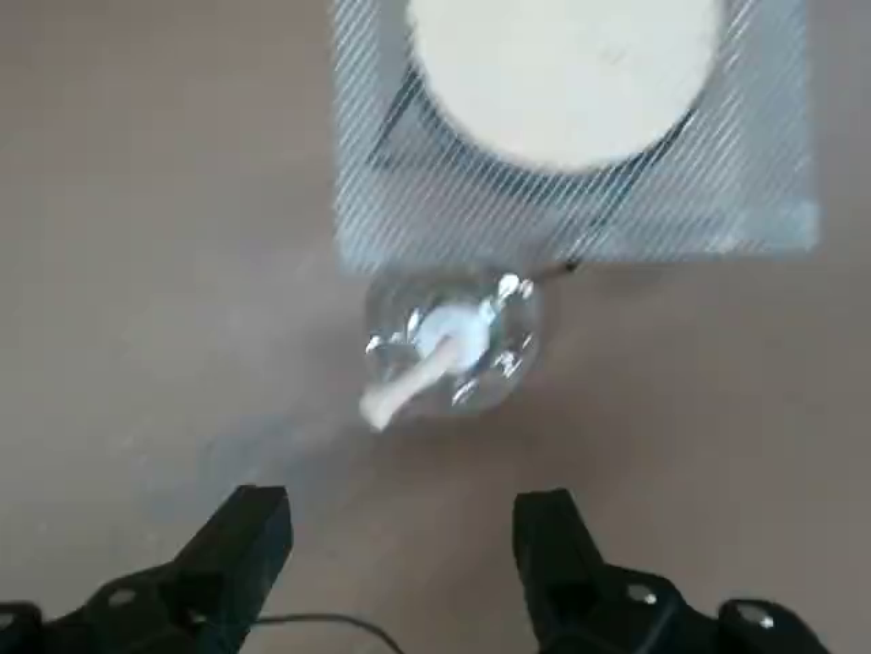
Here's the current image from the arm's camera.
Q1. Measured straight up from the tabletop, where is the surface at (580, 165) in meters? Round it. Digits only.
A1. 0.13

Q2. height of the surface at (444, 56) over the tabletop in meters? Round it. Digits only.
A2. 0.13

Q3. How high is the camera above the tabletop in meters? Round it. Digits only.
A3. 0.27

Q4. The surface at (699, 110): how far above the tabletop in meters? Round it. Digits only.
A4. 0.13

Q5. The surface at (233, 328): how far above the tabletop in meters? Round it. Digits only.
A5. 0.00

